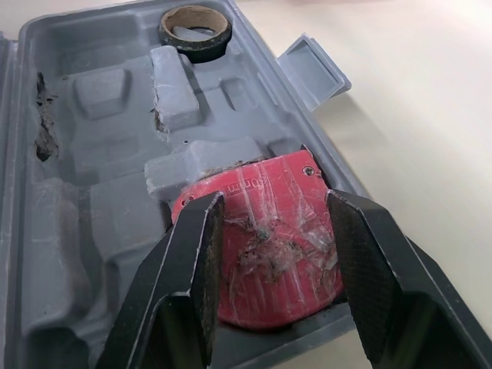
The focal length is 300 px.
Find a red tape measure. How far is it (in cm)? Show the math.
Position in the image: (261, 249)
Edges: (236, 168), (295, 321)
Apparent size = √((295 - 236)² + (321 - 168)²) = 164 px
Physical size ≈ 5.6 cm
Distance = focal length · physical size / apparent size = 300 · 5.6 / 164 = 10.2 cm
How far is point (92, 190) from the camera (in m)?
0.12
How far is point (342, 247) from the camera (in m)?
0.10
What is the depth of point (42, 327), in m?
0.09
